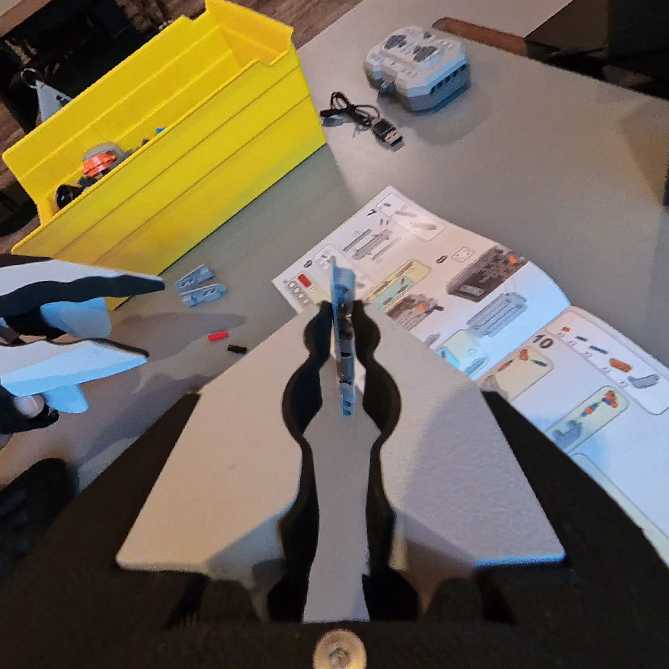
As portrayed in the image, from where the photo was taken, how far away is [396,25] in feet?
1.68

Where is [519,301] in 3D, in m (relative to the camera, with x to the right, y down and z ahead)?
(0.105, -0.018, 0.254)

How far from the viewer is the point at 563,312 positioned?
252 mm

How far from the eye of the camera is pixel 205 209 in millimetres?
422

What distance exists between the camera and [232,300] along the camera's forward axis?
0.38 m

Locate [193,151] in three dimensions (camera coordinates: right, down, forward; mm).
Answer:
(-115, -151, 382)

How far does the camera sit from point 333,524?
0.25m

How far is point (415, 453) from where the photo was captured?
80 mm

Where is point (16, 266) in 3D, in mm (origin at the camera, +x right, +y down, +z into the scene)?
(-183, -39, 270)

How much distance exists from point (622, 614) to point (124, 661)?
60 mm

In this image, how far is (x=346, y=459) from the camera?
10.42 inches

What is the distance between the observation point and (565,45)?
1.247ft

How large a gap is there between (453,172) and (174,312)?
0.26 m

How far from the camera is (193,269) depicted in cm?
42.6
